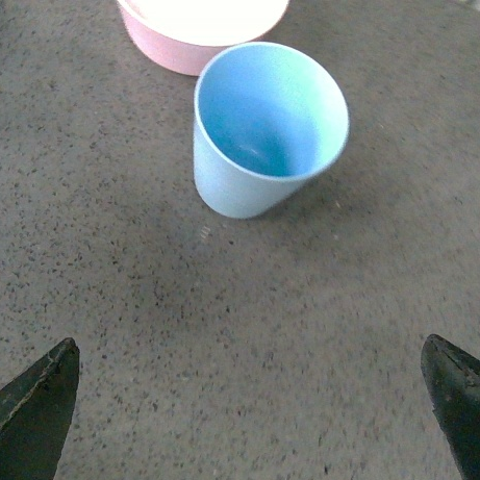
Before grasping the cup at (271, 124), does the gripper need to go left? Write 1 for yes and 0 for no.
0
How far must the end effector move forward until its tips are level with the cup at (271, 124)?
Approximately 17.8 cm
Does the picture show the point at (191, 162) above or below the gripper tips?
Above
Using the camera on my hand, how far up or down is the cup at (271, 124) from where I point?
Up 1.3 cm
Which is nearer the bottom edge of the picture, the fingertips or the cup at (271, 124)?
The fingertips
